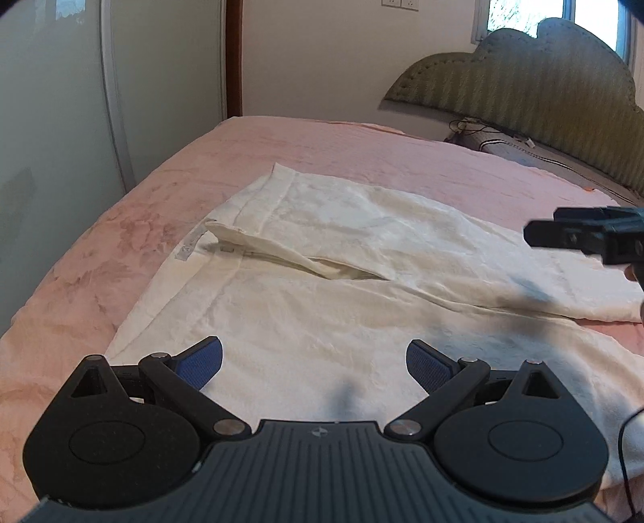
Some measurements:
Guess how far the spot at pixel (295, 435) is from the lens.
5.9 centimeters.
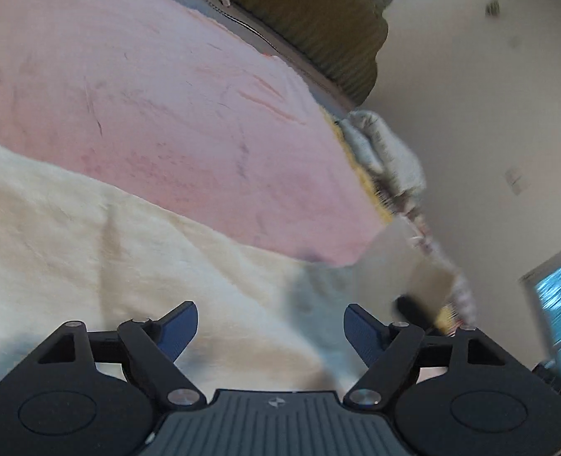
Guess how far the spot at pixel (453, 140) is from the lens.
186.2 centimeters.
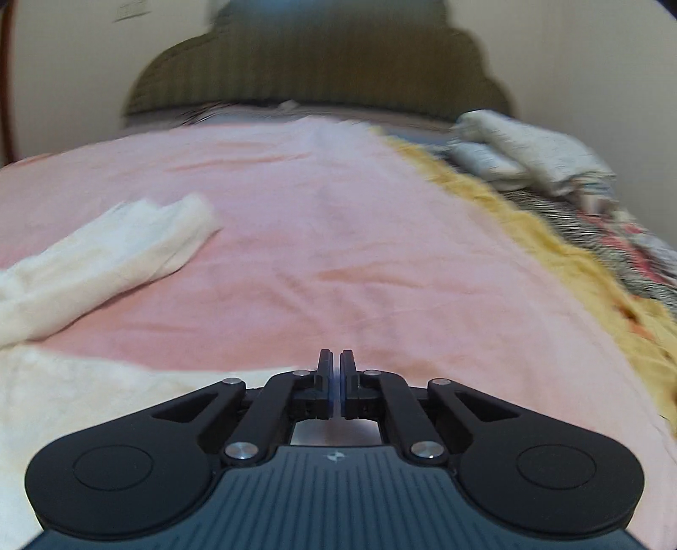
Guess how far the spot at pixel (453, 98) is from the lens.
149.4 centimeters.
